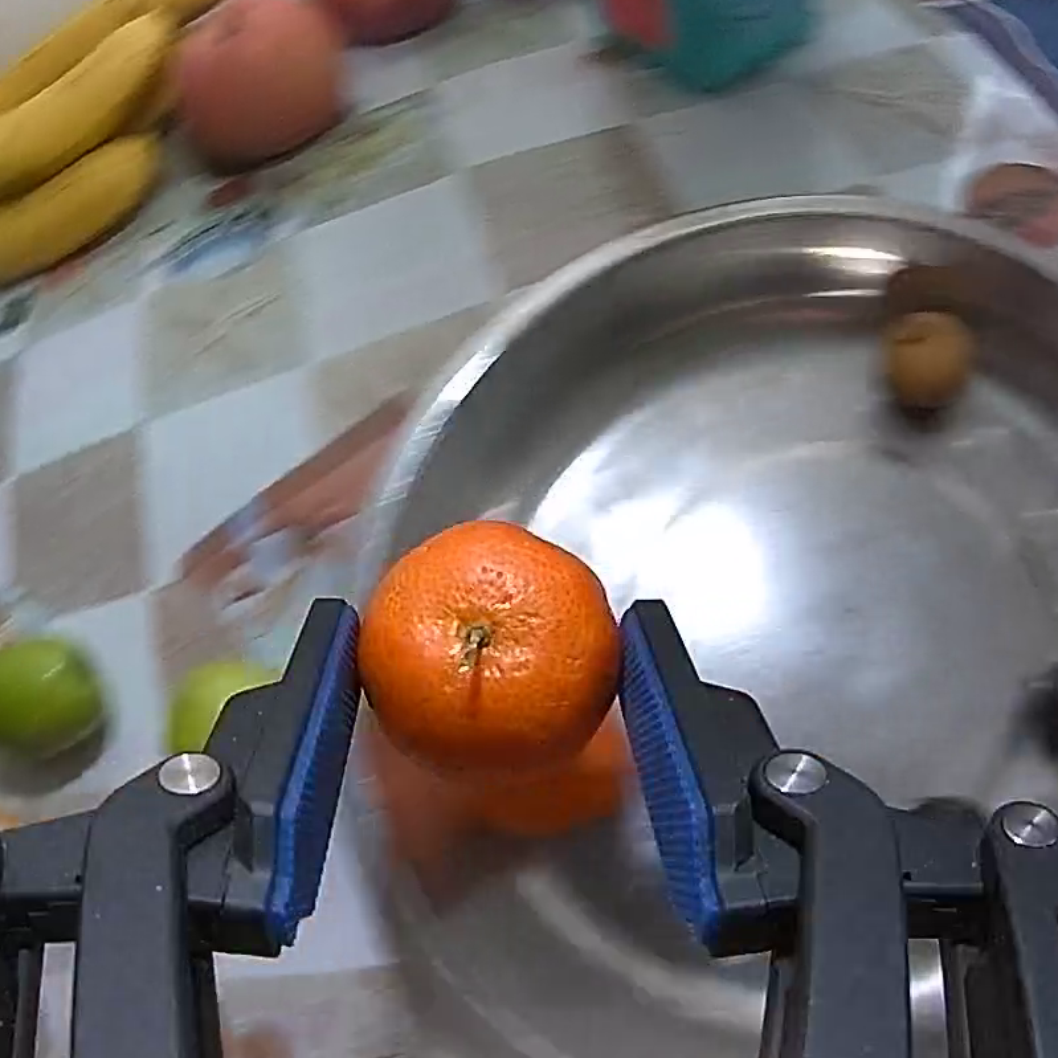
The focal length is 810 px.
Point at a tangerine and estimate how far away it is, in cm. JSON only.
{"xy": [487, 636], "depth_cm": 10.7}
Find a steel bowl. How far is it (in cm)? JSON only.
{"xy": [679, 408], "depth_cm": 22.4}
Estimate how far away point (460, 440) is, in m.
0.210
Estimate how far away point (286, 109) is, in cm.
30.2
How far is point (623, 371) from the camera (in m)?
0.226
